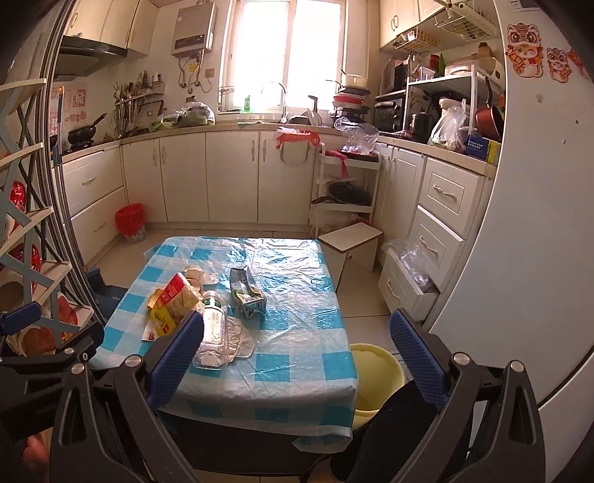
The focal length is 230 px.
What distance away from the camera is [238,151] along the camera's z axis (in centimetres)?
135.3

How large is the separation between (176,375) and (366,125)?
1.276 m

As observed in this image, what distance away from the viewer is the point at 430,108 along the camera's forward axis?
111.2cm

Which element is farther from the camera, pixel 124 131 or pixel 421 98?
pixel 124 131

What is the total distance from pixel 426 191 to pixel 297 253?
60.2cm

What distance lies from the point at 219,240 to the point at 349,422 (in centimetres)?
59.8

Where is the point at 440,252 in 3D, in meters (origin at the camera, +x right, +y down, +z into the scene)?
(0.527, 0.010, 0.720)

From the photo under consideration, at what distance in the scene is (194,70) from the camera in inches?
53.76

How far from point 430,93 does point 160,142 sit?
1.861 metres

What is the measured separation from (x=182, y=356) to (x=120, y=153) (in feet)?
6.157

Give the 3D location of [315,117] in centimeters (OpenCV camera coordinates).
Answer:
(12.8, -94.0, 143.9)

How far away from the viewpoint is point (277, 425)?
0.297m

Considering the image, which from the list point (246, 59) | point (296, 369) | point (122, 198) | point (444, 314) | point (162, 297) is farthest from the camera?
point (246, 59)

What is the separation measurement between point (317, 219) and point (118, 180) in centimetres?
152.1

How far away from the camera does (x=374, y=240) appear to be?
1.220 metres

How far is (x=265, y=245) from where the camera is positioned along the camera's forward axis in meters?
0.672

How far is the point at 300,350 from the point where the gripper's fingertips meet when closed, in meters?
0.274

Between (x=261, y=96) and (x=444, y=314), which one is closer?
(x=444, y=314)

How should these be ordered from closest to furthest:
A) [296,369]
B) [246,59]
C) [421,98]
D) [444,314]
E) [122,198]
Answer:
[296,369] → [444,314] → [421,98] → [122,198] → [246,59]

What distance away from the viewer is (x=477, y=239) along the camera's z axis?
1.311 ft

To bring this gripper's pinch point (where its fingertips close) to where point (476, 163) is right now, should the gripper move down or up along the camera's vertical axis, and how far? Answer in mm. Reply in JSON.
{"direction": "up", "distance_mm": 295}

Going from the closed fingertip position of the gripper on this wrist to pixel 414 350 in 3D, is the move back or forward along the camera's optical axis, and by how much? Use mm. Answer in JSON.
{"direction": "back", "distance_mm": 46}

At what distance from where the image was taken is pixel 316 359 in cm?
34.9

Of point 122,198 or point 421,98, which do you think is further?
point 122,198

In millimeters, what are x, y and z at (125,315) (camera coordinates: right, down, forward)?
(-369, 141, 373)

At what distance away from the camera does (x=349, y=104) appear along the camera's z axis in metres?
1.416

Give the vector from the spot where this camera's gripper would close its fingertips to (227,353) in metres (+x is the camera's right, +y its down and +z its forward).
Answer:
(-0.110, 0.126, 0.190)
